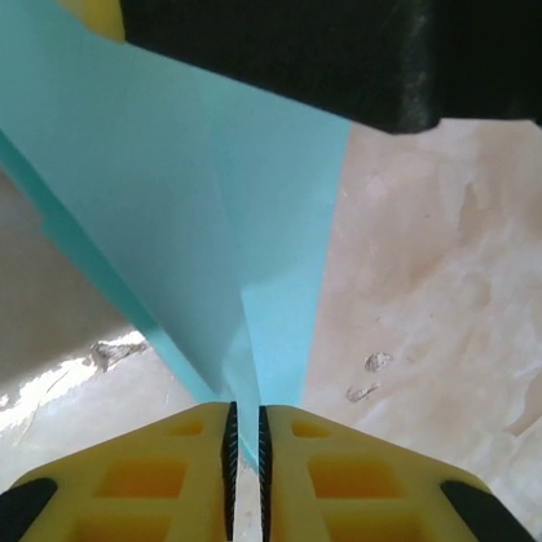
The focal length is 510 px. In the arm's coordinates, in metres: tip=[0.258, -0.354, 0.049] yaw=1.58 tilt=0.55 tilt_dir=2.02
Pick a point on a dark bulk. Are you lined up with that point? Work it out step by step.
Dark bulk: pixel (357, 18)
Going straight down, the gripper lands at: (179, 355)
Error right in the picture ≈ -0.007 m, ignoring height (the point only appears right of the landing spot because of the viewpoint)
Error up in the picture ≈ 0.064 m
Picture right, in the arm's axes = (cos(yaw), sin(yaw)) = (cos(1.58), sin(1.58)) = (-0.009, 1.000)
Picture up, in the arm's axes = (-sin(yaw), cos(yaw)) = (-1.000, -0.009)
Move = error right × picture right + error up × picture up = -0.007 × (-0.009, 1.000) + 0.064 × (-1.000, -0.009) = (-0.064, -0.008) m
Target = tip + move = (0.258, -0.354) + (-0.064, -0.008) = (0.194, -0.362) m
Distance to move = √((-0.064)² + (-0.008)²) = 0.064 m
Lined up (within 0.02 m)? 0.064 ≥ 0.02, so no
